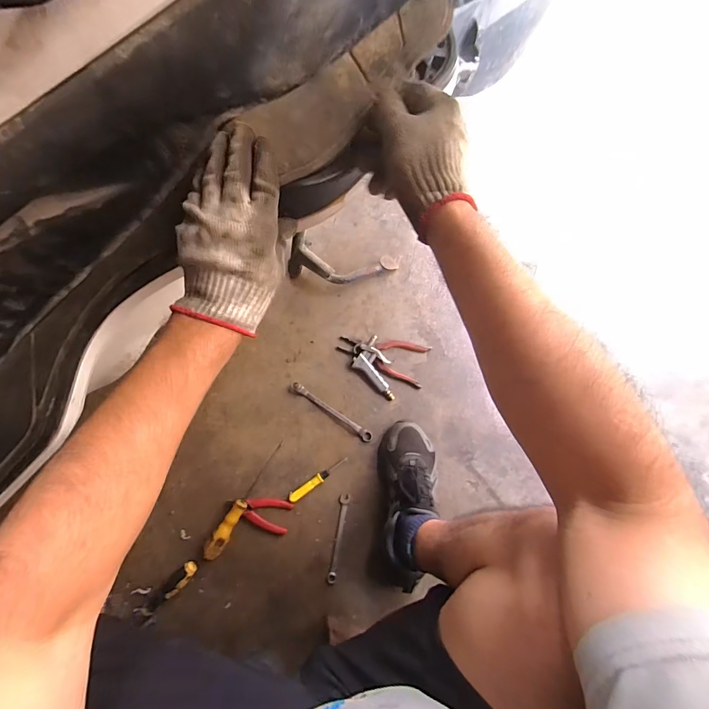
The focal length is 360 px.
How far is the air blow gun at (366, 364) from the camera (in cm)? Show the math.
Opposite edges: (369, 338), (391, 401)
Physical size parallel to the image plane ≈ 13.9 cm
Size in pixels = √((391 − 369)² + (401 − 338)²) = 67 px
Depth = focal length × physical size ÷ size in pixels = 360 × 13.9 ÷ 67 = 74.7 cm
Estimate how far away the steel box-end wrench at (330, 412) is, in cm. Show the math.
Opposite edges: (291, 384), (371, 440)
Physical size parallel to the image plane ≈ 20.2 cm
Size in pixels = √((371 − 291)² + (440 − 384)²) = 98 px
Depth = focal length × physical size ÷ size in pixels = 360 × 20.2 ÷ 98 = 74.2 cm
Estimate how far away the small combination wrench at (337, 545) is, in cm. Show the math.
Opposite edges: (345, 493), (329, 585)
Physical size parallel to the image plane ≈ 18.1 cm
Size in pixels = √((345 − 329)² + (585 − 493)²) = 93 px
Depth = focal length × physical size ÷ size in pixels = 360 × 18.1 ÷ 93 = 70.1 cm
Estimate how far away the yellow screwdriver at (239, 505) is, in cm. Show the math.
Opposite edges: (282, 442), (203, 560)
Physical size parallel to the image plane ≈ 27.6 cm
Size in pixels = √((282 − 203)² + (560 − 442)²) = 142 px
Depth = focal length × physical size ÷ size in pixels = 360 × 27.6 ÷ 142 = 70.0 cm
